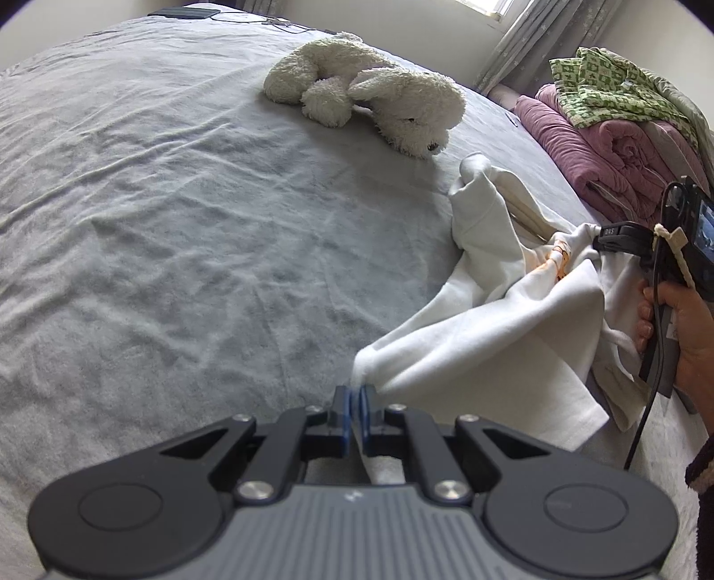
Operator: Which sits closer to the camera, the surface at (133, 224) or the surface at (211, 91), in this frame?
Robot: The surface at (133, 224)
Operator: Give me the direct distance from the surface at (304, 158) to the surface at (383, 524). [mm] Don't use digits.
Robot: Three hundred twenty-two millimetres
Operator: Estimate how far from the lens the surface at (316, 385) is. [mm] Don't use digits.
Robot: One hundred seventy-six millimetres
Operator: what is distance of the surface at (121, 358) to the camera
[mm] Don't use digits.
Robot: One hundred forty-one millimetres
Operator: At what distance from the camera does the surface at (92, 292) appear, in mm? Don't use digits.
Robot: One hundred fifty-one millimetres
Operator: What depth does the camera see the surface at (304, 158) at, in mm? Don't use digits.
Robot: Three hundred four millimetres
Operator: Range to the surface at (383, 524), in mm? Don't use digits.
Robot: Fifty-two millimetres
